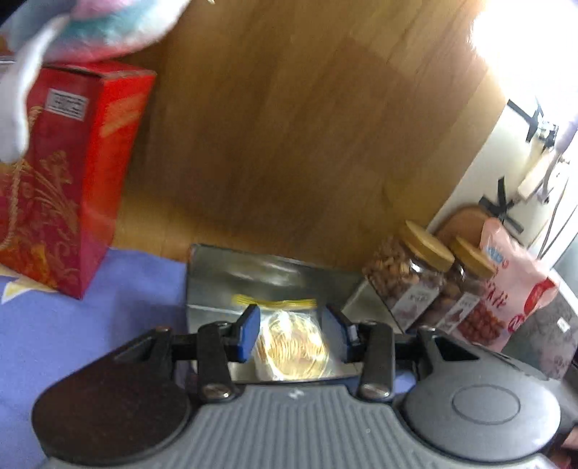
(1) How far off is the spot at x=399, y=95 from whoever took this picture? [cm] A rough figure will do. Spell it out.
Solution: Twenty-five centimetres
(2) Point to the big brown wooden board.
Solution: x=289, y=126
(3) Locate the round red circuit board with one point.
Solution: Round red circuit board not visible
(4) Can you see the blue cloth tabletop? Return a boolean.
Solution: True
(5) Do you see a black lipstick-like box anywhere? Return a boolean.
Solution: False
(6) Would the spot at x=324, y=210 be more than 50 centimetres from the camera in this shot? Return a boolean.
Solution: False
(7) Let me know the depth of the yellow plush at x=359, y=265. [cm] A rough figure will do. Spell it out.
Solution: No yellow plush in view
